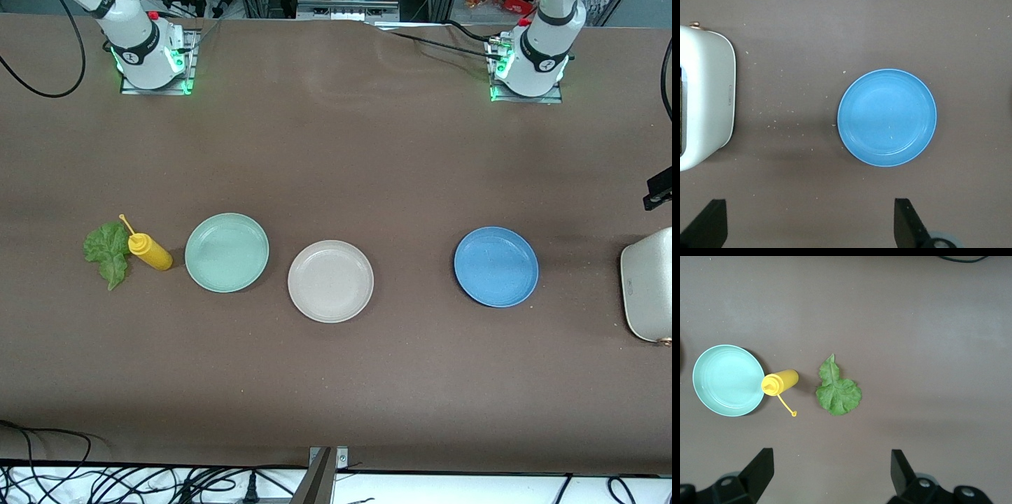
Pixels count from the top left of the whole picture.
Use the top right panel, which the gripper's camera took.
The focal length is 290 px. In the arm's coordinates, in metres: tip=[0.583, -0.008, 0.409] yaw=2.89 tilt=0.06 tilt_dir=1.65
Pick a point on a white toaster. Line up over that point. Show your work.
White toaster: at (703, 95)
Going straight down, the gripper lands at: (820, 98)
Offset right in the picture ≈ -0.170 m
Offset up in the picture ≈ 0.033 m
Picture right, in the arm's axes = (cos(yaw), sin(yaw)) = (cos(2.89), sin(2.89)) = (-0.969, 0.249)
Picture up, in the arm's axes = (-sin(yaw), cos(yaw)) = (-0.249, -0.969)
Move = offset right × picture right + offset up × picture up = -0.170 × (-0.969, 0.249) + 0.033 × (-0.249, -0.969) = (0.157, -0.074) m
Goal = tip + move = (0.583, -0.008) + (0.157, -0.074) = (0.740, -0.082) m
Distance to move = √(0.157² + (-0.074)²) = 0.174 m
Lined up before the move (within 0.02 m)? 0.174 ≥ 0.02, so no
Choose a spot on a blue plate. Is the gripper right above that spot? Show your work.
Blue plate: at (885, 117)
Going straight down, the gripper lands at: (820, 98)
Offset right in the picture ≈ 0.132 m
Offset up in the picture ≈ -0.041 m
Picture right, in the arm's axes = (cos(yaw), sin(yaw)) = (cos(2.89), sin(2.89)) = (-0.969, 0.249)
Picture up, in the arm's axes = (-sin(yaw), cos(yaw)) = (-0.249, -0.969)
Move = offset right × picture right + offset up × picture up = 0.132 × (-0.969, 0.249) + (-0.041) × (-0.249, -0.969) = (-0.118, 0.073) m
Goal = tip + move = (0.583, -0.008) + (-0.118, 0.073) = (0.465, 0.065) m
Distance to move = √((-0.118)² + 0.073²) = 0.139 m
Lined up (within 0.02 m)? 0.139 ≥ 0.02, so no
